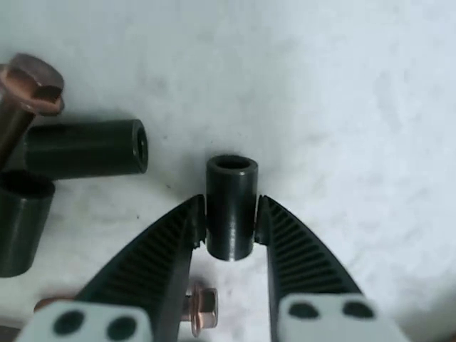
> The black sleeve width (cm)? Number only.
1.9
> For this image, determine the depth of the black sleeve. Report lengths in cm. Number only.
11.6
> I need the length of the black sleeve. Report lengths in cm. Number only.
4.3
